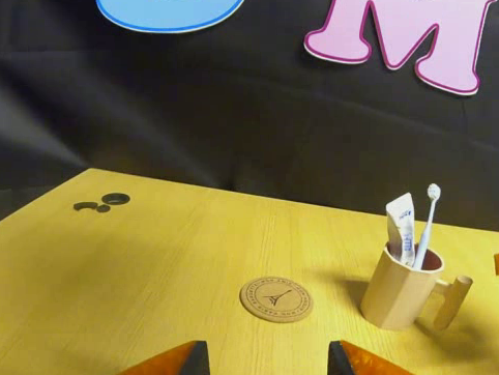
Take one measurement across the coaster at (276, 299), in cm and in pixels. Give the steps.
True size ~ 8.8 cm
Opposite edges: (239, 299), (312, 299)
Apparent size = 312 - 239 = 73 px
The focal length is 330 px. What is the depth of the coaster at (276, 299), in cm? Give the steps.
Distance from the camera = focal length * true size / apparent size = 330 * 8.8 / 73 = 39.8 cm
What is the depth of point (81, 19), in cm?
45.6
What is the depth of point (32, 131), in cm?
54.4
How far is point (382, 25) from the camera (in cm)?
49.8
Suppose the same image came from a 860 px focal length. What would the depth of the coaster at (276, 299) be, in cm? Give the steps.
Distance from the camera = focal length * true size / apparent size = 860 * 8.8 / 73 = 103.7 cm
